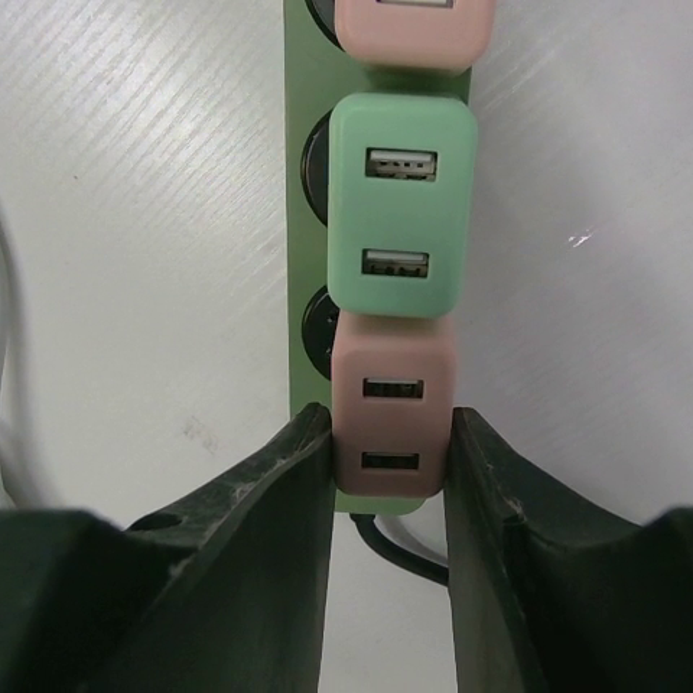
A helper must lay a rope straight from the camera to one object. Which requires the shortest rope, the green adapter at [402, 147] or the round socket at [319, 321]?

the green adapter

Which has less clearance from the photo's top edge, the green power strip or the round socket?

the green power strip

